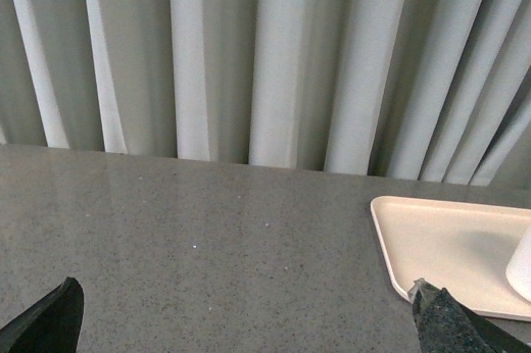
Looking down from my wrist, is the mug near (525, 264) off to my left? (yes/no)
no
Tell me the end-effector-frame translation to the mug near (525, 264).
right 31.1 cm, down 18.3 cm and forward 24.5 cm
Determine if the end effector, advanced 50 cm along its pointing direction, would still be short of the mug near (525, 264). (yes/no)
no
